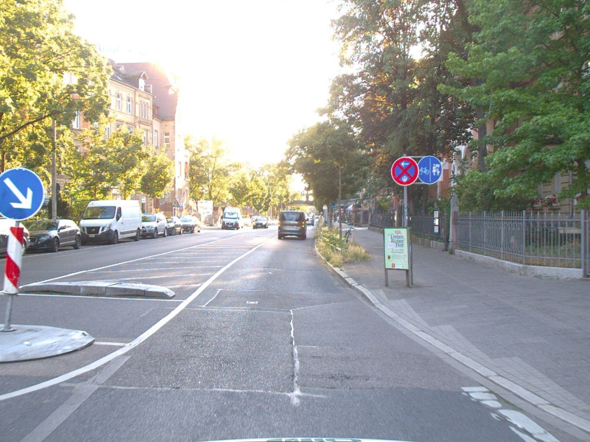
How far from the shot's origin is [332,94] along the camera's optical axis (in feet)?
97.0

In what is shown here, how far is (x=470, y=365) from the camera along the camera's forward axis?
22.7 ft

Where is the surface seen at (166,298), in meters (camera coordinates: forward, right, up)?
(11.31, -2.44, -1.42)

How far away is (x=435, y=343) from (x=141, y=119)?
225 ft

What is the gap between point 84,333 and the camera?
317 inches

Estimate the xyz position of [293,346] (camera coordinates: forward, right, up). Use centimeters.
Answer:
(777, -2, -156)

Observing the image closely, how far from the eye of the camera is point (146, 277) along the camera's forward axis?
15346mm

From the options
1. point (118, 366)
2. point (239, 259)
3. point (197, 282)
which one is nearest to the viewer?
point (118, 366)

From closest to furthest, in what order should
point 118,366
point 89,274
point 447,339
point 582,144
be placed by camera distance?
point 118,366 → point 447,339 → point 582,144 → point 89,274

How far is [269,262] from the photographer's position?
2182 centimetres

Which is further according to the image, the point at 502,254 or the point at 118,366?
the point at 502,254

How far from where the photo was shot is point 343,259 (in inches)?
790

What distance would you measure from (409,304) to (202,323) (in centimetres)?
425

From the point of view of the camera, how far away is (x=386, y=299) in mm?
12045

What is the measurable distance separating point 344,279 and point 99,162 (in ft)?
85.1

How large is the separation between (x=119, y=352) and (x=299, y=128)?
2695 inches

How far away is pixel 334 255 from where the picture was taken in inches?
810

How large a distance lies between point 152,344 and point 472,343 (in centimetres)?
419

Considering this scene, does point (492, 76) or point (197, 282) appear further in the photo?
point (492, 76)

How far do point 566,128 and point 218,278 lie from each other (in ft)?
31.4

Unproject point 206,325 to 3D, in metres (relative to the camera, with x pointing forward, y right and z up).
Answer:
(9.05, -1.35, -1.51)

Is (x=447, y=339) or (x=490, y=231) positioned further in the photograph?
(x=490, y=231)

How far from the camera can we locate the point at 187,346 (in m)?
7.39
